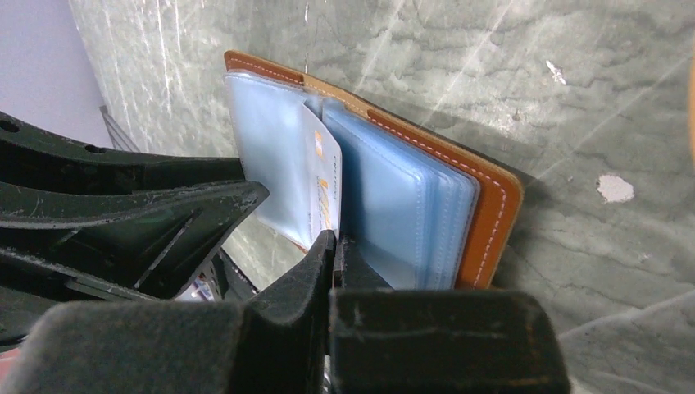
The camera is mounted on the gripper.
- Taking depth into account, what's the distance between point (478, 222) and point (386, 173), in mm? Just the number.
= 32
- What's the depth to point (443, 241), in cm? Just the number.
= 10.7
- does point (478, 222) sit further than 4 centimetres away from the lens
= yes
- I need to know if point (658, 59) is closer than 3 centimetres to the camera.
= no
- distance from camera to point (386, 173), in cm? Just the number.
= 11.4
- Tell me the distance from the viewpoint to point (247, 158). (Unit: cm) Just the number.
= 19.7
